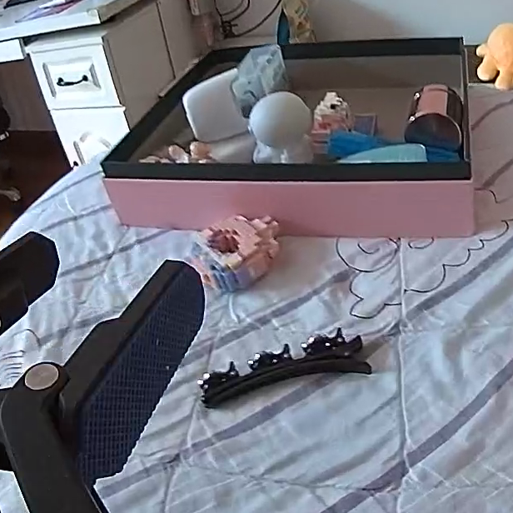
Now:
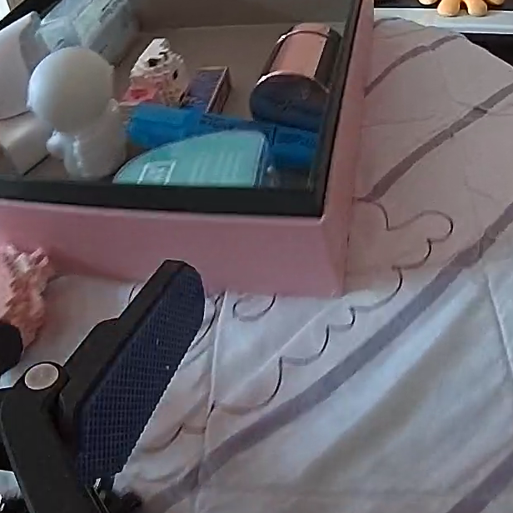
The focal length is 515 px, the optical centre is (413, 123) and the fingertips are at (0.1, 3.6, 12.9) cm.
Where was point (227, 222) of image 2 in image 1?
[418, 185]
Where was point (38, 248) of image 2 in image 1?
[267, 216]
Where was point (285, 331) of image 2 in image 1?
[443, 252]
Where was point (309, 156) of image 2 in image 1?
[445, 163]
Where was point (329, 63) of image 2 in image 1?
[452, 108]
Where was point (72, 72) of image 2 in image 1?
[288, 106]
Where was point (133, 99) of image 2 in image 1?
[322, 129]
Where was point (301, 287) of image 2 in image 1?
[450, 230]
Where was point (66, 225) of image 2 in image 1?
[292, 198]
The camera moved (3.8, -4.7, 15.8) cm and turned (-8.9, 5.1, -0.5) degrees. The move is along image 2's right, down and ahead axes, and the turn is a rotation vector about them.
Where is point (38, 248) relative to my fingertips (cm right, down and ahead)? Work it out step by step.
In image 1: (267, 216)
Lens distortion: too large to triangulate
Estimated depth ≈ 18.4 cm
Right of the camera ≈ -17.1 cm
Down from the camera ≈ 5.7 cm
From the fingertips = (right, down, depth) - fingertips = (-17.1, 5.7, 18.4) - (0.1, 3.6, 12.9) = (-17.2, 2.1, 5.5) cm
Between the fingers? no
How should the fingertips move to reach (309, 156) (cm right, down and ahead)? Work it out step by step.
In image 1: (445, 163)
Lens distortion: small
With the camera's turn undone = (445, 163) rotated by (8.9, -5.1, 0.5) degrees = (399, 83)
Disparity in x = 399 - 309 = 90 px
Pixels from centre = 399 - 413 = -14 px
Depth = (focal length × move right - pixels from centre × move ahead) / disparity = (515 × 3.8 - (-14) × 15.8) / 90 = (1957 - (-221.2)) / 90 = 2178.2 / 90 = 24.2 cm
Right of the camera = (x - centre x) × depth / focal length = (309 - 413) × 24.2 / 515 = -4.9 cm
Down from the camera = (y - centre y) × depth / focal length = (156 - 123) × 24.2 / 515 = 1.6 cm
From the fingertips = (right, down, depth) - fingertips = (-4.9, 1.6, 24.2) - (0.1, 3.6, 12.9) = (-5.0, -2.0, 11.3) cm
Between the fingers? no
